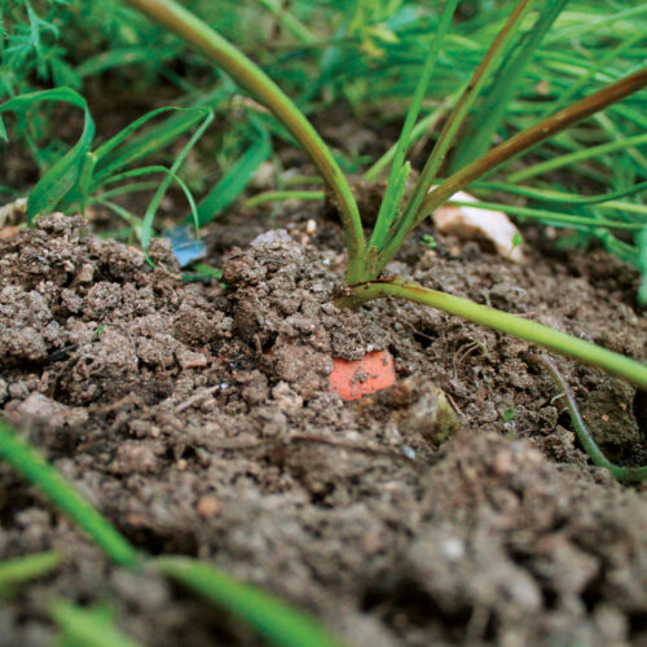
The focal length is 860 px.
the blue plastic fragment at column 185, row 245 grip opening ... 0.010 m.
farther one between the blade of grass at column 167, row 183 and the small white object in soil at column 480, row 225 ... The small white object in soil.
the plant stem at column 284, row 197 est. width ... 0.003 m.
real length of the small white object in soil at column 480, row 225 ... 0.041 m.
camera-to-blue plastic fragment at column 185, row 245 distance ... 0.344 m.
